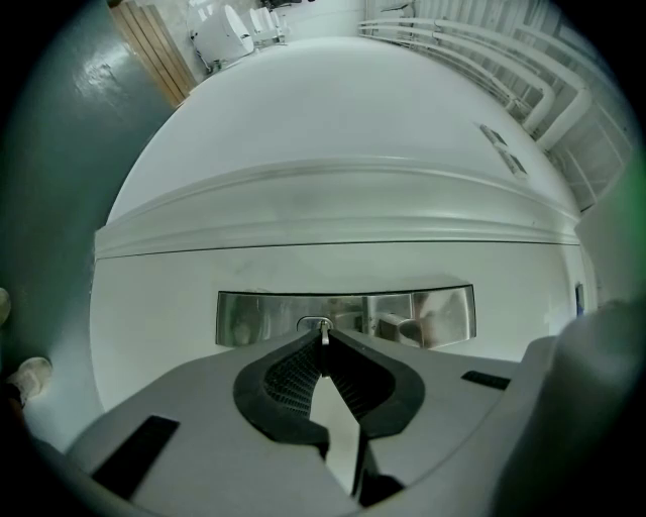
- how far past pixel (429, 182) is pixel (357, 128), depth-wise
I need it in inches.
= 1.9
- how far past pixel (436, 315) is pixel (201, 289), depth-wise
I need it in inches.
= 1.5
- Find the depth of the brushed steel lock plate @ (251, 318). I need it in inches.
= 6.2
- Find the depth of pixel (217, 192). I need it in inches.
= 7.5
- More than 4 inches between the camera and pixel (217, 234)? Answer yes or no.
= Yes
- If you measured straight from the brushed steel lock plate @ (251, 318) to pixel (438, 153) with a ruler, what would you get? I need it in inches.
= 14.4
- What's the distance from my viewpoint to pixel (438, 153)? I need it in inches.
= 7.4
